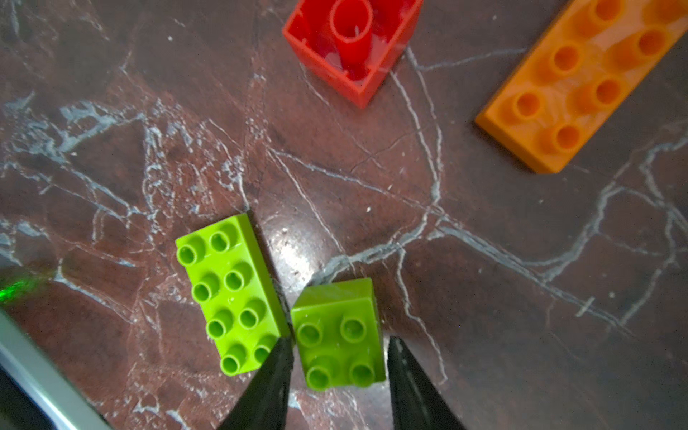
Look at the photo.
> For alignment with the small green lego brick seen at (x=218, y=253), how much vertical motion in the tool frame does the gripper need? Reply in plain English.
To bring the jaws onto the small green lego brick seen at (x=218, y=253) vertically in the wrist view, the gripper should travel 1.1 inches up.
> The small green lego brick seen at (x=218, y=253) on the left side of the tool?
Yes
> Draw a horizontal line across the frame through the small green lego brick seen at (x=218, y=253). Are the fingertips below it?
Yes.
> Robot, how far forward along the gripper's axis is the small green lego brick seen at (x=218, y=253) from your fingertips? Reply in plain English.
The forward offset of the small green lego brick seen at (x=218, y=253) from the gripper's fingertips along the gripper's axis is 0.7 inches.
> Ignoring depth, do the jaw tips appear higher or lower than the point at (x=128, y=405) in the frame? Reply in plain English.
The jaw tips are higher in the frame.
